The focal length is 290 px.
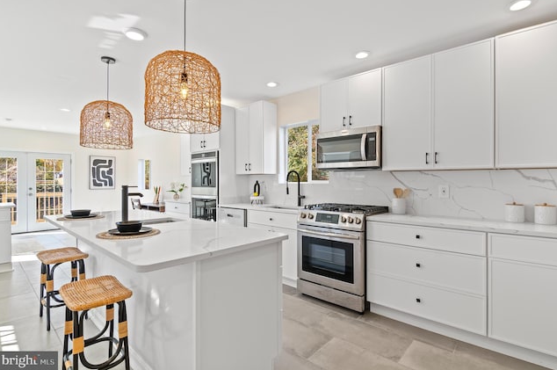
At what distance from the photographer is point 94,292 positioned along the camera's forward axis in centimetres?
168

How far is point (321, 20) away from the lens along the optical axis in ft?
7.61

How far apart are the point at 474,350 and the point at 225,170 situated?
3479mm

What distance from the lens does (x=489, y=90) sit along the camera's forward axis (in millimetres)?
2380

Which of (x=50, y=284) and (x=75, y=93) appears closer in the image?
(x=50, y=284)

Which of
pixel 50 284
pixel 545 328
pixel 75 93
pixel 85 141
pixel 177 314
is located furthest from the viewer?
pixel 75 93

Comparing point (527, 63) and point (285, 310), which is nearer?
point (527, 63)

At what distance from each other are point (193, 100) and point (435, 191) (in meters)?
2.45

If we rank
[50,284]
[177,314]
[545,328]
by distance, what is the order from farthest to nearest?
[50,284] > [545,328] > [177,314]

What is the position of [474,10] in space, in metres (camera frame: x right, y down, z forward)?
(1.45, -1.28, 2.16)

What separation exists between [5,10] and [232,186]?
2987 millimetres

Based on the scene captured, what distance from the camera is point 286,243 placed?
3.51 meters

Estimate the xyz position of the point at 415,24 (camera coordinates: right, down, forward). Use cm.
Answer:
(109, -128, 235)

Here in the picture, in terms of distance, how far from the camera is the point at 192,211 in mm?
4724

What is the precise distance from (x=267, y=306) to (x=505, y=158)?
84.8 inches

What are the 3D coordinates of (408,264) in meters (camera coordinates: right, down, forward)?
(1.13, 0.69, 2.55)

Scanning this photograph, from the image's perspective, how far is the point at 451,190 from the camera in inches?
112

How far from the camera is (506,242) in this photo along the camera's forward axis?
2.10 m

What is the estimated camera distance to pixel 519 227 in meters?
2.17

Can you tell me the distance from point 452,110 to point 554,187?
39.4 inches

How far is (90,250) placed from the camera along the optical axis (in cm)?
267

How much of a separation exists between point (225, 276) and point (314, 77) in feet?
9.05

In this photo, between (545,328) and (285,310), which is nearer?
(545,328)
